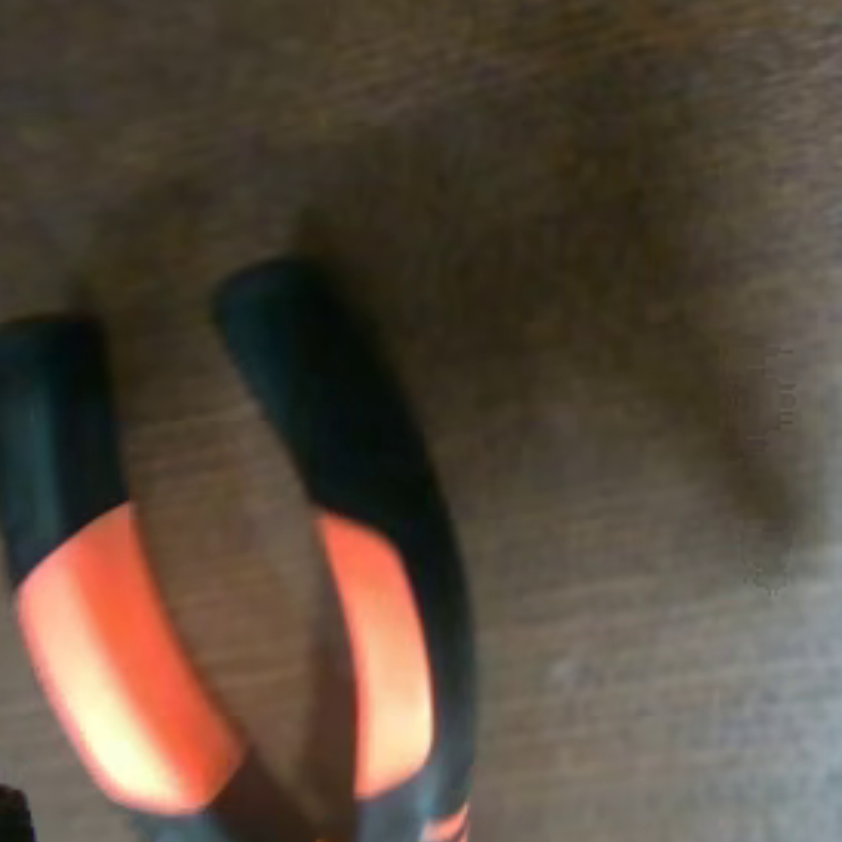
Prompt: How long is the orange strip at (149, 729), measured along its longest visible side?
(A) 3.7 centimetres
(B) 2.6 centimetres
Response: A

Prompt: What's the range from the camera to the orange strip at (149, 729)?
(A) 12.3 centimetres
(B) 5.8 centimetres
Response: A

